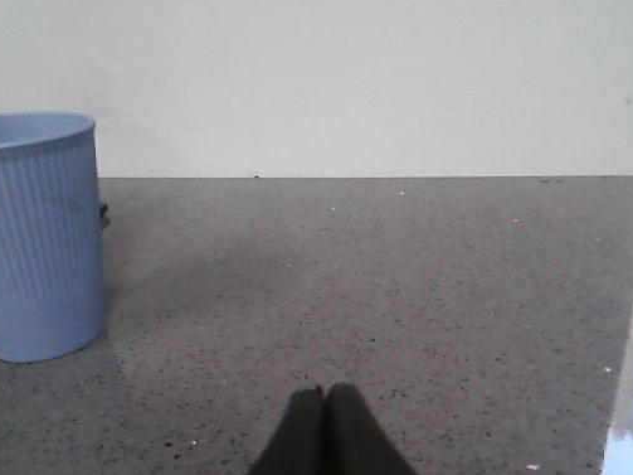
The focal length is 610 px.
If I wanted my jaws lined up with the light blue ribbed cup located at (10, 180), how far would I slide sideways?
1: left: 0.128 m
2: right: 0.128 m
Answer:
1
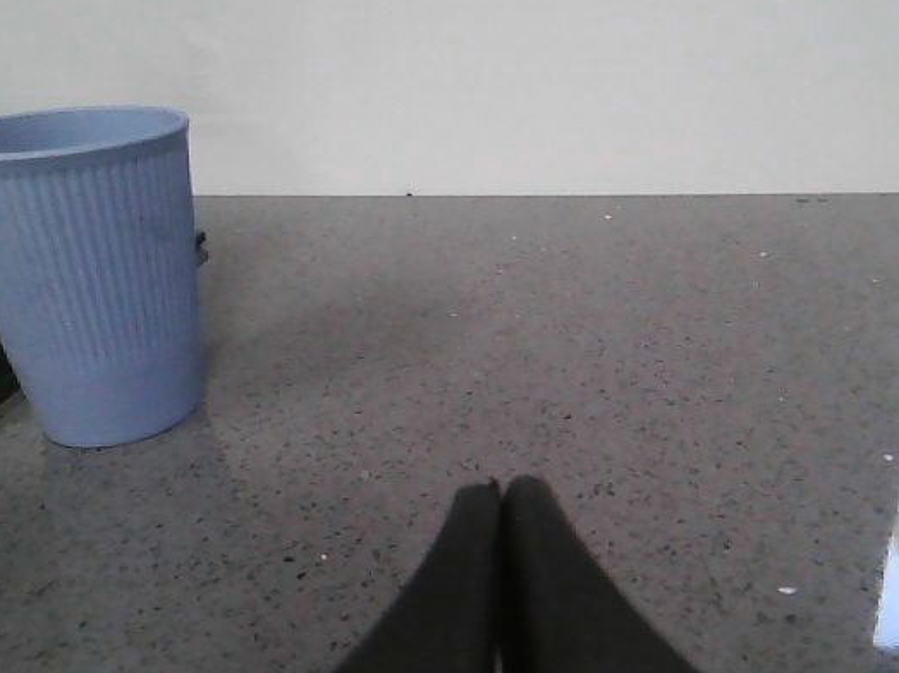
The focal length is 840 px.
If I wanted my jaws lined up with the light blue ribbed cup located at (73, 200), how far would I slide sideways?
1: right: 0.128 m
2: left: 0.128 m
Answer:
2
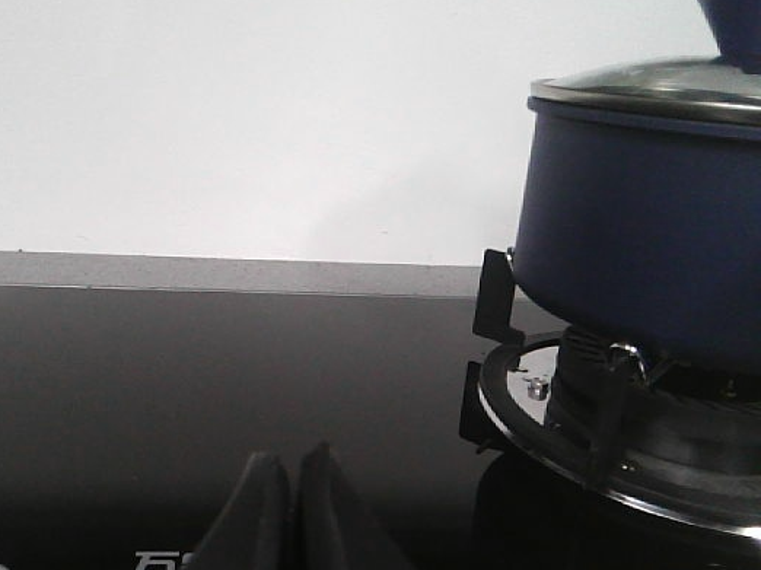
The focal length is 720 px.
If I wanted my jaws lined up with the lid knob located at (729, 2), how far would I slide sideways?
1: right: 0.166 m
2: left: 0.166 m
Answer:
1
